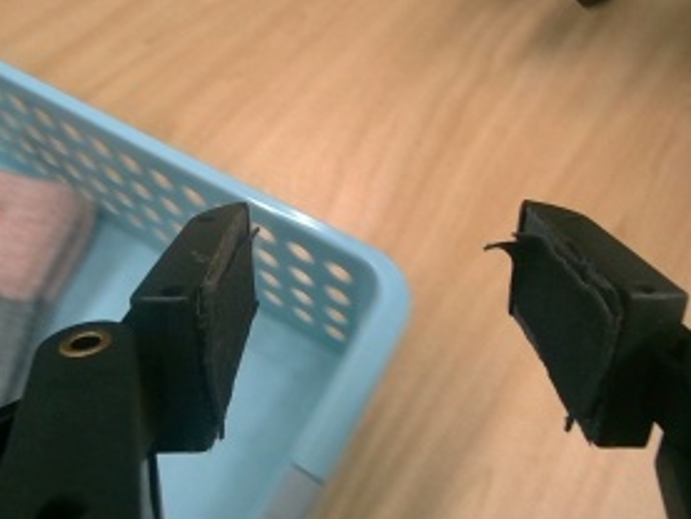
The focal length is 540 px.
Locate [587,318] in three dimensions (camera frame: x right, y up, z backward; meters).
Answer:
(0.037, -0.009, -0.083)

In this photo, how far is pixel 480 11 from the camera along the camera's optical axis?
358 millimetres

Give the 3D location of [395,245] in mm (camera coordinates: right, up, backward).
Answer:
(24, 7, -265)

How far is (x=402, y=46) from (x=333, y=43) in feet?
0.14

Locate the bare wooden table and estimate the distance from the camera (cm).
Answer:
[572,93], 32.0 cm

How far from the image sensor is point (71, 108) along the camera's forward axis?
193mm

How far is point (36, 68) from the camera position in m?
0.33

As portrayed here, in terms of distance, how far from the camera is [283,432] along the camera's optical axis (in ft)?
0.72

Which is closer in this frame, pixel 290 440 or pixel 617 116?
pixel 290 440

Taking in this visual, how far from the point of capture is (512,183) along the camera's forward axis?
28.5 centimetres

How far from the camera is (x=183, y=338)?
7.7 centimetres

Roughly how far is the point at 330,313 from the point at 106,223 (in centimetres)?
13.0

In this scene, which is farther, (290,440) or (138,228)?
(138,228)

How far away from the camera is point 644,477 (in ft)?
0.70

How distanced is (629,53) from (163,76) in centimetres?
29.1

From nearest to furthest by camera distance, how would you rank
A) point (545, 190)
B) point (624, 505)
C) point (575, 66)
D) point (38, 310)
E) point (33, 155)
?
point (624, 505)
point (38, 310)
point (33, 155)
point (545, 190)
point (575, 66)

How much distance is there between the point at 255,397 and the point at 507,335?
0.373 ft

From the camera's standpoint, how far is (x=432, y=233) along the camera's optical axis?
0.27 metres
